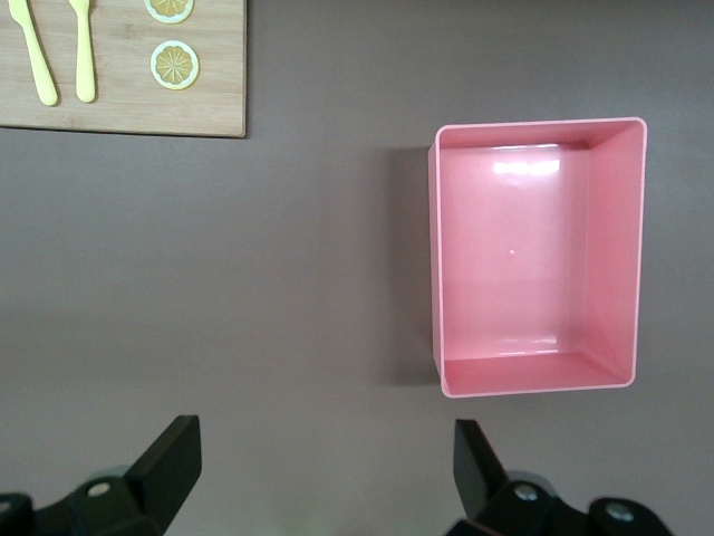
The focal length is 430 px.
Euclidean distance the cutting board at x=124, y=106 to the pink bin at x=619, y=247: 654 mm.
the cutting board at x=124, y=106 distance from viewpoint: 554 mm.
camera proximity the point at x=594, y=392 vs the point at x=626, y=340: The point at x=626, y=340.
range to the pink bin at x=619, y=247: 532 mm.
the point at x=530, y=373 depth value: 565 mm.
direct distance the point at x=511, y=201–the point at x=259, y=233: 347 mm.
